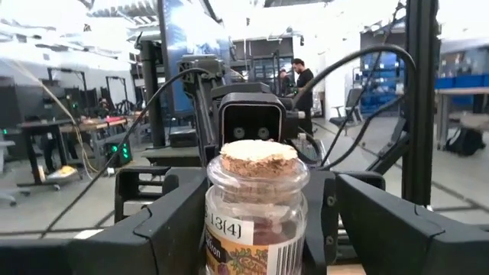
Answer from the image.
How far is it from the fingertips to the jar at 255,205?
Roughly 1.1 inches.
